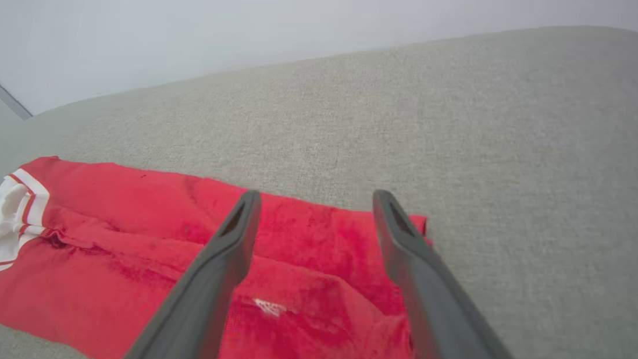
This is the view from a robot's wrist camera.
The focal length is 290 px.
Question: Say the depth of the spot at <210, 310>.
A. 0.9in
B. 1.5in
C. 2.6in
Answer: C

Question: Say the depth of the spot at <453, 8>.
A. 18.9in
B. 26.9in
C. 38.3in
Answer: A

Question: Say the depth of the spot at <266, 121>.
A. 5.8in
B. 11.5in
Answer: B

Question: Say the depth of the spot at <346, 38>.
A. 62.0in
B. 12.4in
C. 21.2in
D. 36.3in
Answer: C

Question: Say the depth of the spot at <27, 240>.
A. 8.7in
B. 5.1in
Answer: A

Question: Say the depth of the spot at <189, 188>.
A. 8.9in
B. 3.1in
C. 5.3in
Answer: A

